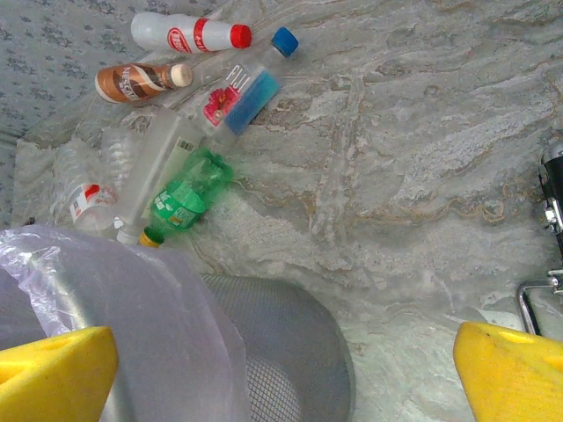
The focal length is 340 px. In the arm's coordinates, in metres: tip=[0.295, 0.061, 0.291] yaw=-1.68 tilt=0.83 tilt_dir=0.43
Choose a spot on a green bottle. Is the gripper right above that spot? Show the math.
Green bottle: at (188, 195)
Where the gripper would land: (428, 305)
Error right in the picture: about -0.261 m
Error up in the picture: about 0.139 m
Picture right, in the arm's axes = (cos(yaw), sin(yaw)) = (cos(-1.68), sin(-1.68)) = (-0.109, -0.994)
Picture up, in the arm's axes = (-sin(yaw), cos(yaw)) = (0.994, -0.109)
Move = error right * picture right + error up * picture up = -0.261 * (-0.109, -0.994) + 0.139 * (0.994, -0.109) = (0.167, 0.244) m
Target = tip + move = (0.295, 0.061) + (0.167, 0.244) = (0.462, 0.305) m
Length of the move = sqrt(0.167^2 + 0.244^2) = 0.296 m
Lined up (within 0.02 m)? 0.296 >= 0.02, so no
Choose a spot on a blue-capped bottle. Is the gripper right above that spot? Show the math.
Blue-capped bottle: at (252, 81)
Where the gripper would land: (428, 305)
Error right in the picture: about -0.160 m
Error up in the picture: about 0.266 m
Picture right, in the arm's axes = (cos(yaw), sin(yaw)) = (cos(-1.68), sin(-1.68)) = (-0.109, -0.994)
Picture up, in the arm's axes = (-sin(yaw), cos(yaw)) = (0.994, -0.109)
Move = error right * picture right + error up * picture up = -0.160 * (-0.109, -0.994) + 0.266 * (0.994, -0.109) = (0.282, 0.130) m
Target = tip + move = (0.295, 0.061) + (0.282, 0.130) = (0.577, 0.191) m
Length of the move = sqrt(0.282^2 + 0.130^2) = 0.311 m
Lined up (within 0.02 m)? 0.311 >= 0.02, so no
